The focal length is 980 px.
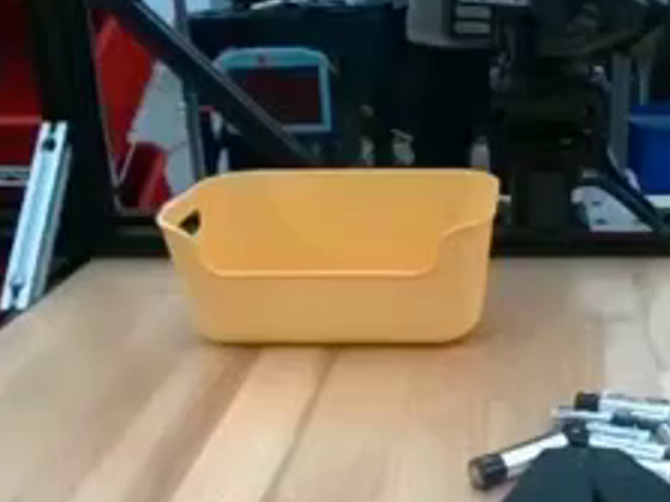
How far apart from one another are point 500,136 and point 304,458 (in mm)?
346

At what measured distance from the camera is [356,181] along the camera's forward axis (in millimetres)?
689

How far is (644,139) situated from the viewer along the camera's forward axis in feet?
8.604

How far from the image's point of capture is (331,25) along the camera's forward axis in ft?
10.001

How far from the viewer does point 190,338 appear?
0.626 metres

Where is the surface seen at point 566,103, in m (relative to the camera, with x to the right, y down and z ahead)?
(0.168, -0.106, 0.695)

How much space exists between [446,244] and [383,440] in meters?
0.132

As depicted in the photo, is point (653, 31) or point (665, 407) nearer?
point (665, 407)

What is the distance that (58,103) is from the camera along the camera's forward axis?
30.64 inches

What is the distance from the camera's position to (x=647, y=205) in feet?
2.404

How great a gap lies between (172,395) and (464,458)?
0.574 feet

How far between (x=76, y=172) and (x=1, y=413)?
0.941 ft

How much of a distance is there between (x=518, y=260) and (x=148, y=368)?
29.0 cm

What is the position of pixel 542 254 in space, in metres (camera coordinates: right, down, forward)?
(0.159, 0.002, 0.734)

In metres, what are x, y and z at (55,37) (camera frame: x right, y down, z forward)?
(-0.200, -0.155, 0.766)

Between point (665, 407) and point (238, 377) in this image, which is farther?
point (238, 377)

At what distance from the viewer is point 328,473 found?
45.3 cm

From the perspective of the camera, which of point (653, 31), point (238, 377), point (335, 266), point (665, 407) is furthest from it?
point (335, 266)

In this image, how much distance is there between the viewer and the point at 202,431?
19.84 inches

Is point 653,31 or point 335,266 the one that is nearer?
point 653,31

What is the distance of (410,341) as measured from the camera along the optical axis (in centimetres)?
58.7

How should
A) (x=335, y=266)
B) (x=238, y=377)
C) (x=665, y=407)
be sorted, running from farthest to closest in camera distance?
(x=335, y=266) → (x=238, y=377) → (x=665, y=407)

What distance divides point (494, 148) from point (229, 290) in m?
0.254
